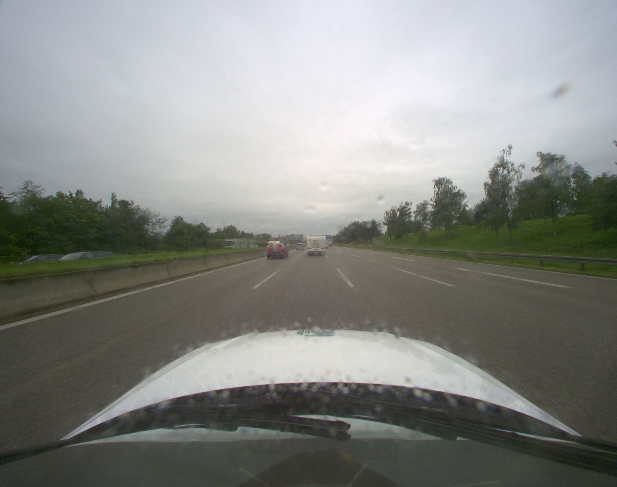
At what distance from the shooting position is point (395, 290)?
24.0ft

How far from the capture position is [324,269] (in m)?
14.2

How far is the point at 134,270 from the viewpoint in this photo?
28.1 feet

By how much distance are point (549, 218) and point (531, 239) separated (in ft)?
9.71

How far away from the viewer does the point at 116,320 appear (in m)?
4.68

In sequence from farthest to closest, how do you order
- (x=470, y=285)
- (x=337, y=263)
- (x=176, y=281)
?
(x=337, y=263) > (x=176, y=281) > (x=470, y=285)

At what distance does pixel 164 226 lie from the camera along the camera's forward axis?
55.7 m

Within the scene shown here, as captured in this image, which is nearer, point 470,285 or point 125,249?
point 470,285

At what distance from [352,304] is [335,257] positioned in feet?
64.7

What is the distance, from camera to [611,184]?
18545 mm

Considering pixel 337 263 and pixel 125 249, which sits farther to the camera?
pixel 125 249

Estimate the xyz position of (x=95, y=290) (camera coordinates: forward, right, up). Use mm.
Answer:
(6867, -6463, -1422)

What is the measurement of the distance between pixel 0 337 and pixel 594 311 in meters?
11.5

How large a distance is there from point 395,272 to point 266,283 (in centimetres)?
675

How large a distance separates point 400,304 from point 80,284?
8811 mm

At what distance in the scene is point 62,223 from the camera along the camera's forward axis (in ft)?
113

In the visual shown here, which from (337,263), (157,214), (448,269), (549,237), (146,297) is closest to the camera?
(146,297)

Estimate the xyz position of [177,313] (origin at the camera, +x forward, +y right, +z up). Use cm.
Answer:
(517, -303, -158)

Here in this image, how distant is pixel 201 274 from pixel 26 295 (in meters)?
6.65

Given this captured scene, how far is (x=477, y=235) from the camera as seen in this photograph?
38434mm

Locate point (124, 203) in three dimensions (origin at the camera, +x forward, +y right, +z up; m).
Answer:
(50.16, -41.01, 8.36)

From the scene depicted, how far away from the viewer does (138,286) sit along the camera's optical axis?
27.8 ft

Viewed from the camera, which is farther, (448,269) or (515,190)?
(515,190)
